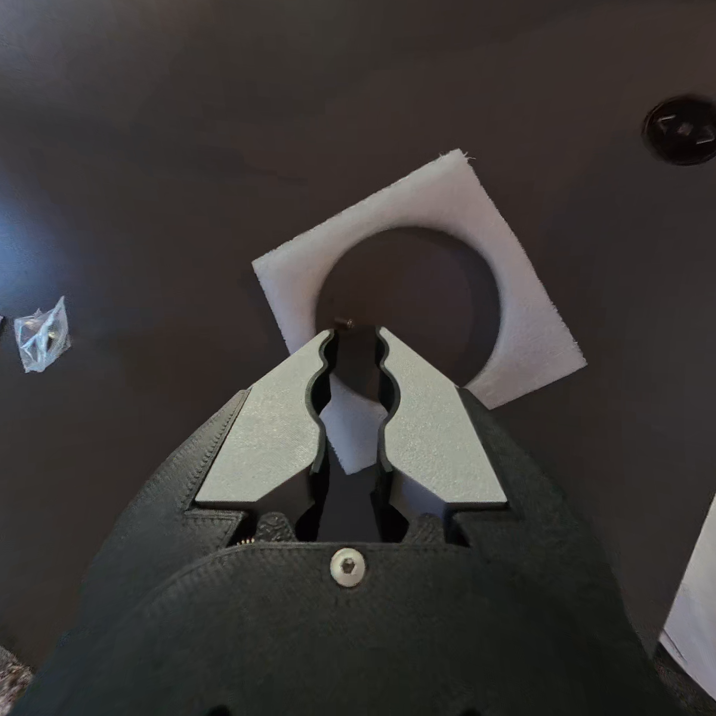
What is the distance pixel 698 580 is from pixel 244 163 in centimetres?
29.9

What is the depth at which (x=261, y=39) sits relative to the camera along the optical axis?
0.18 meters

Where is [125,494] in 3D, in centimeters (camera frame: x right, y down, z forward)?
(-13.0, 7.6, 16.8)

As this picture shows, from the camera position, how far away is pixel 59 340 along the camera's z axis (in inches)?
6.39

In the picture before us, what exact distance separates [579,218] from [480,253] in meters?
0.05

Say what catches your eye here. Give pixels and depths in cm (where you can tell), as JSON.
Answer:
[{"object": "small screw", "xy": [344, 322]}, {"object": "dark table", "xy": [193, 154], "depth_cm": 18.1}]

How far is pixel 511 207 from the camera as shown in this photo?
151 mm

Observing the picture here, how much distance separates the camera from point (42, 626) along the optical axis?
168 mm

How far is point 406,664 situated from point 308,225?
0.569 feet

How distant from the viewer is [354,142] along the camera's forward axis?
167mm

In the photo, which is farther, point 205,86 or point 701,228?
point 205,86

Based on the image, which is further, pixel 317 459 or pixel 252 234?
pixel 252 234

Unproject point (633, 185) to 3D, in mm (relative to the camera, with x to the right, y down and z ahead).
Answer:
(131, -82, 144)

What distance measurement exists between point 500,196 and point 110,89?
0.829ft

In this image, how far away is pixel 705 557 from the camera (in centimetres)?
12.7

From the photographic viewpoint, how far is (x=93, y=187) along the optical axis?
0.19m

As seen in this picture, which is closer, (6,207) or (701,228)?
(701,228)

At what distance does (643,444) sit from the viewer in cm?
13.3
